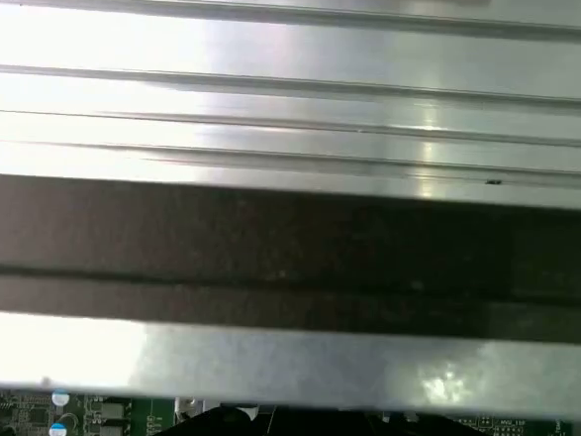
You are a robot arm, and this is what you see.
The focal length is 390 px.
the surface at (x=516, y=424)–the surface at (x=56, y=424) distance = 20.8 cm.
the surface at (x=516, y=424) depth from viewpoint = 18.1 cm.
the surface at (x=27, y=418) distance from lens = 17.6 cm.
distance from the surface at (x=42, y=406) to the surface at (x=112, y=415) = 3.6 cm.
